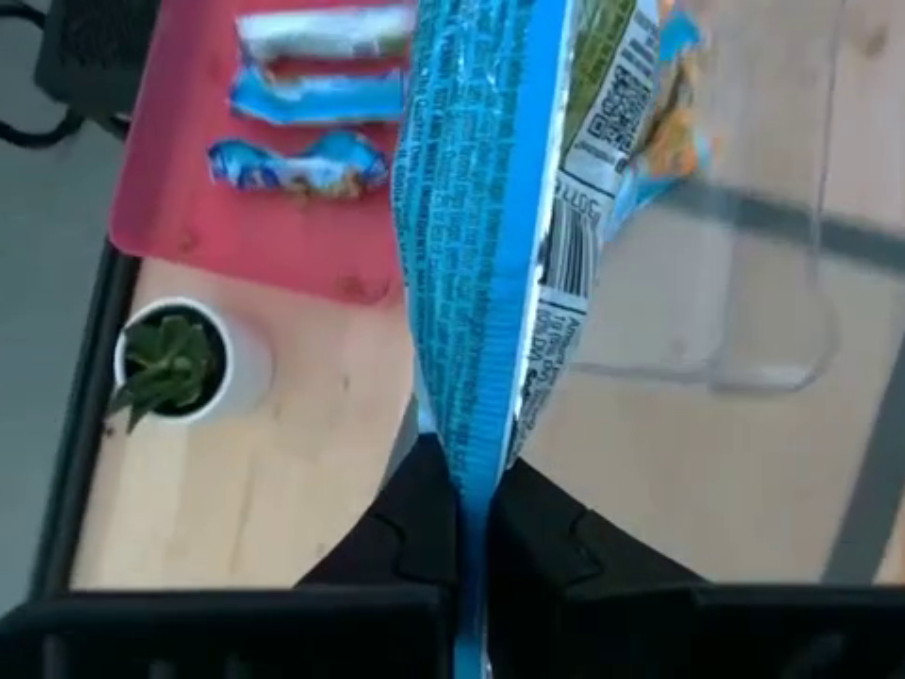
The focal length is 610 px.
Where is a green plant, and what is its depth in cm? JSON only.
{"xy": [168, 349], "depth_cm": 34.4}
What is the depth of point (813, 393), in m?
0.36
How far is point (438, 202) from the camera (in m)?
0.08
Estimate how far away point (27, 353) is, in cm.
132.5
